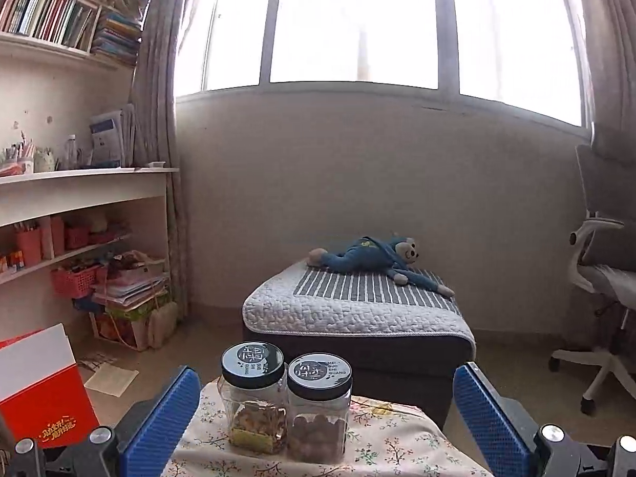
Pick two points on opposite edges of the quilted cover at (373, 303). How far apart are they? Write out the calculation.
Actual span ≈ 52.8 cm
Opposite edges: (250, 295), (456, 309)
Span in pixels = √((456 − 250)² + (309 − 295)²) = 206 px
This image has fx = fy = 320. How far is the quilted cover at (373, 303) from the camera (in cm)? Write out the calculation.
Depth = focal length × actual span ÷ span in pixels = 320 × 52.8 ÷ 206 = 82.0 cm
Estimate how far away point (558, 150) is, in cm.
102.1
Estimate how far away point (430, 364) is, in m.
0.691
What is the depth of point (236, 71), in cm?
116.3
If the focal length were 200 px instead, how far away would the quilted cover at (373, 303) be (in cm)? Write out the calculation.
Depth = focal length × actual span ÷ span in pixels = 200 × 52.8 ÷ 206 = 51.3 cm
